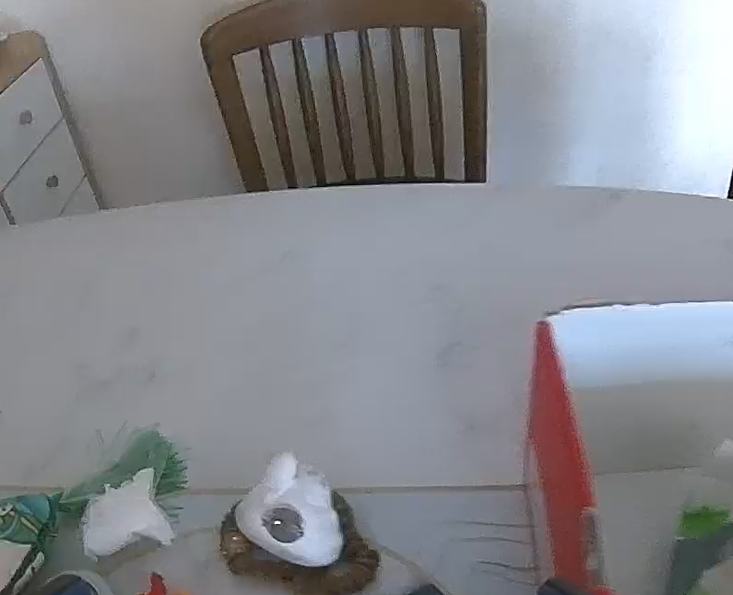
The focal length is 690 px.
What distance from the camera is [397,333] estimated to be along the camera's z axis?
43.8 cm

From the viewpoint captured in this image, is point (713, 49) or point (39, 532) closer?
point (39, 532)

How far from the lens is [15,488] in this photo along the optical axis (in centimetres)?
37.1

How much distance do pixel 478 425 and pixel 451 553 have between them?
0.271 feet

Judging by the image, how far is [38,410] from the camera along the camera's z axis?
16.60 inches

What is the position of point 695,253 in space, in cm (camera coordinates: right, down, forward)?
(24.7, -4.1, 47.6)

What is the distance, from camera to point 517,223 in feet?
1.703

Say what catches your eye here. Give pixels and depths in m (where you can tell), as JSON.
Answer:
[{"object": "low wood-topped sideboard", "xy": [1, 137], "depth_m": 0.994}, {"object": "red box", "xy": [559, 441]}, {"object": "table", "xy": [241, 294], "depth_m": 0.487}, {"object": "pale marbled worktop", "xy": [296, 312], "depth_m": 0.466}, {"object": "brown slatted wooden chair", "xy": [347, 91], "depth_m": 1.165}]

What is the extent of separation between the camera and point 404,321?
44.7cm

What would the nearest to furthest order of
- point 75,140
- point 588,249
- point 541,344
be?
1. point 541,344
2. point 588,249
3. point 75,140

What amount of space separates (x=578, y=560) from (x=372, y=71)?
3.417 ft

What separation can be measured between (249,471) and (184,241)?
0.816 feet

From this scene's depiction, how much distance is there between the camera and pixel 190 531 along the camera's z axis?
1.108 feet

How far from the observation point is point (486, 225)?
1.710ft

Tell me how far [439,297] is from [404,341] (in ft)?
0.152

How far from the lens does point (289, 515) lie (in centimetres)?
29.8

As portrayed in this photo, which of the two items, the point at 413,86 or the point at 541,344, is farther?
the point at 413,86

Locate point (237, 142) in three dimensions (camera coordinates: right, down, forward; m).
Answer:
(-0.218, -0.275, 1.162)
